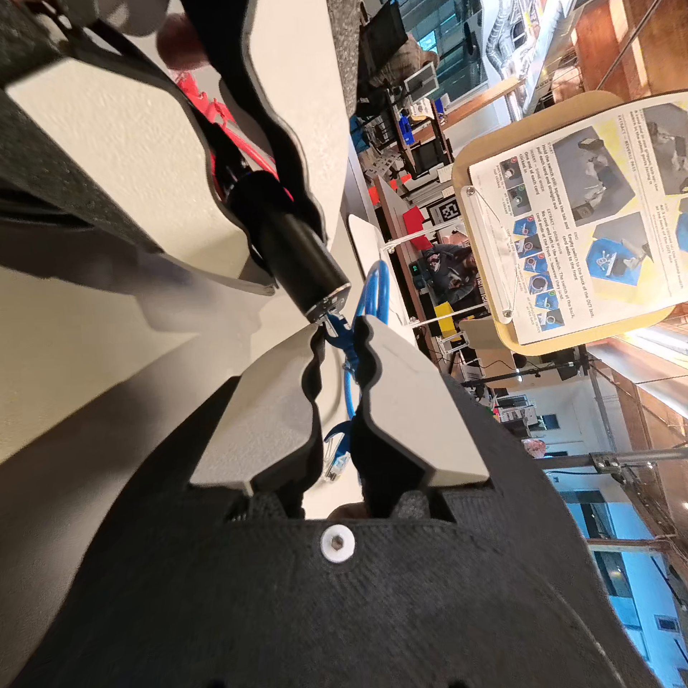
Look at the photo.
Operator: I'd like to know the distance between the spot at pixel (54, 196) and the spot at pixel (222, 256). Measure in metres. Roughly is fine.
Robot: 0.04 m
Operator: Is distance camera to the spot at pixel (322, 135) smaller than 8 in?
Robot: yes
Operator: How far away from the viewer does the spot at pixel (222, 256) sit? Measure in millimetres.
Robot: 99 mm
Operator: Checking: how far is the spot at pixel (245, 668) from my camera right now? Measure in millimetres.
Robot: 38 mm
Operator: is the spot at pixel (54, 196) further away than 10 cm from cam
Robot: no
